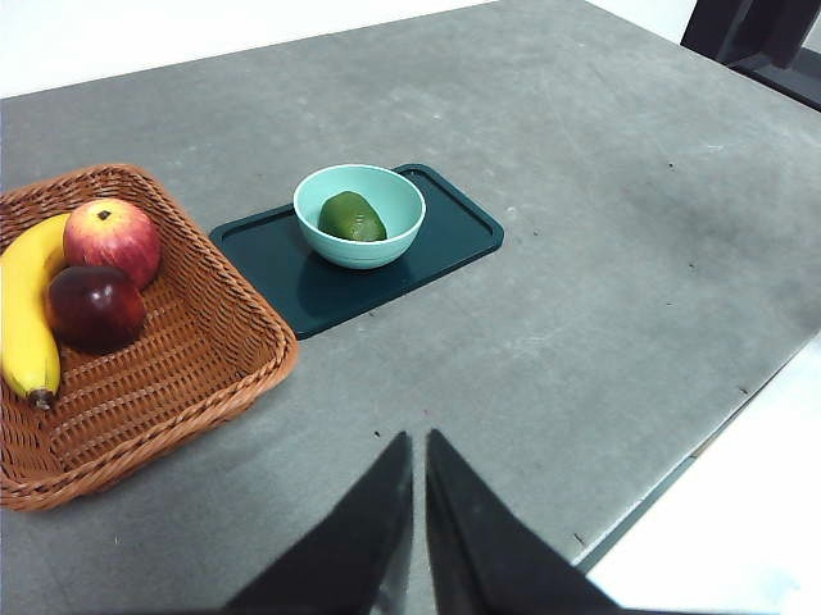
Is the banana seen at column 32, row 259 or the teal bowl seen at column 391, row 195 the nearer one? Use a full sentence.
Comparing how far the banana seen at column 32, row 259 and the teal bowl seen at column 391, row 195 are from the camera, the nearer is the banana.
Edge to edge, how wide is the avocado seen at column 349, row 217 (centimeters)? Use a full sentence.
The real-world width of the avocado seen at column 349, row 217 is close to 5.7 centimeters.
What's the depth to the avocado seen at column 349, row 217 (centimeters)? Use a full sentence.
Relative to the camera, the avocado seen at column 349, row 217 sits at a depth of 52.7 centimeters.
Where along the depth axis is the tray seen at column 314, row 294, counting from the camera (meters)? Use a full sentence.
Relative to the camera, the tray seen at column 314, row 294 sits at a depth of 0.525 meters.
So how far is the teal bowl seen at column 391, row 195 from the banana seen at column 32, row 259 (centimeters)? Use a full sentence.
Going straight from the teal bowl seen at column 391, row 195 to the banana seen at column 32, row 259 covers 30.2 centimeters.
